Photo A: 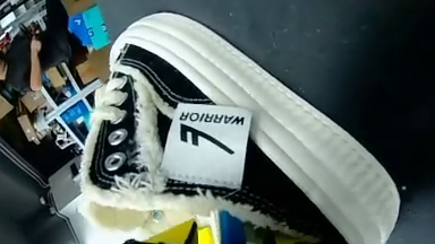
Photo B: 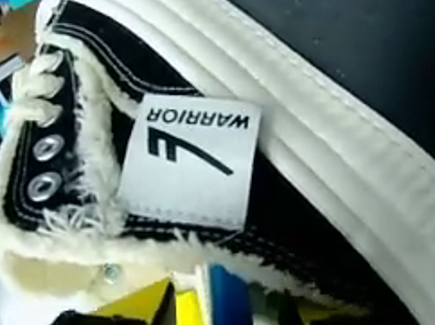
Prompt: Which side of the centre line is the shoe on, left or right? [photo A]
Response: right

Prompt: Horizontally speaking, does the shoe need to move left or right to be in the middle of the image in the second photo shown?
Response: left

